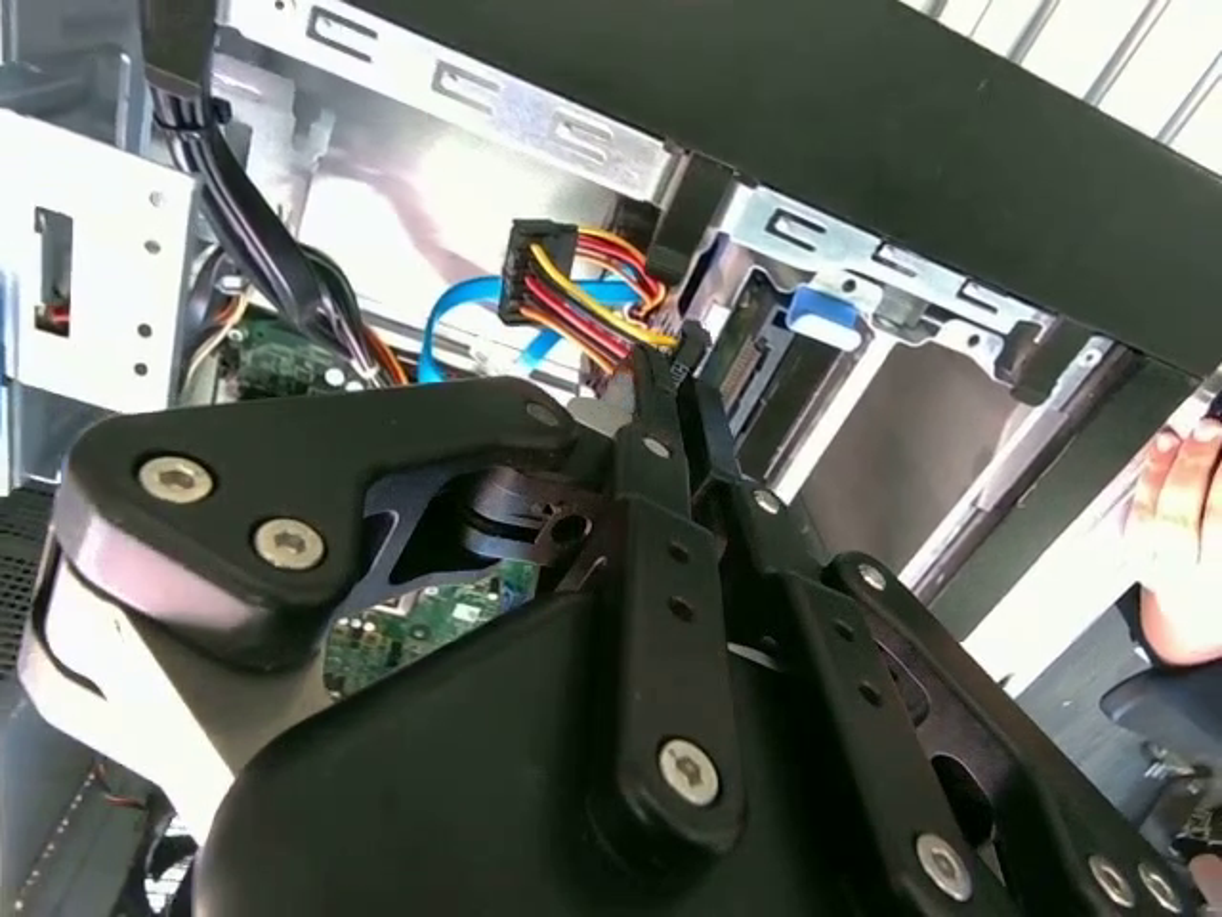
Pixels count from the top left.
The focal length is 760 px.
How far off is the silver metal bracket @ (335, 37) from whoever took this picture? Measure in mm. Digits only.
129

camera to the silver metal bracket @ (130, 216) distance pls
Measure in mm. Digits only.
150

